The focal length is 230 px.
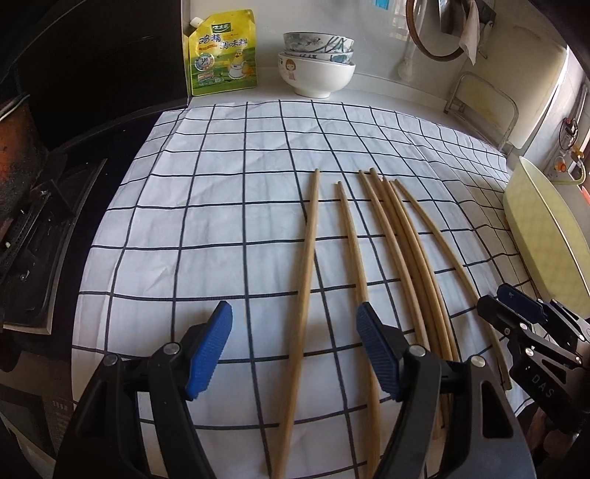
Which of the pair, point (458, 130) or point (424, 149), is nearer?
point (424, 149)

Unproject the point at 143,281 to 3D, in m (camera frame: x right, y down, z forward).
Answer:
(-0.102, 0.023, 0.127)

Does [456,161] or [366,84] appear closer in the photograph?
[456,161]

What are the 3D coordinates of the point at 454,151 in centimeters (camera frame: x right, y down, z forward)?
(28.7, -17.2, 30.1)

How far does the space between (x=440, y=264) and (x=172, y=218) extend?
0.225 m

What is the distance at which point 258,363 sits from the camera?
0.369ft

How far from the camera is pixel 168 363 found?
6.3 centimetres

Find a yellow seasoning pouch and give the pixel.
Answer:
[221, 52]

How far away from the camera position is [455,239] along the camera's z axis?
0.590 ft

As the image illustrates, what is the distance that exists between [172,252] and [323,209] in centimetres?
12.2

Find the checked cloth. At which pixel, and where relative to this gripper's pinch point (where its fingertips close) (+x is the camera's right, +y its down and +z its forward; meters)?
[221,221], offset (-0.055, -0.054, 0.034)

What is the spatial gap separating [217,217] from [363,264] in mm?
114

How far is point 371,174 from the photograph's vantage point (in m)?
0.213

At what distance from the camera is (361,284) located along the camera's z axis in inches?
5.71

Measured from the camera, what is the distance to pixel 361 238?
0.169m

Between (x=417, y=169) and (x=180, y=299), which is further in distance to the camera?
(x=417, y=169)

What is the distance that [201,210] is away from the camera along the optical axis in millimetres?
168

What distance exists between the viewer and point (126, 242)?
138mm

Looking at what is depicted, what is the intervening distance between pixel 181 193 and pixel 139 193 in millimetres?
41
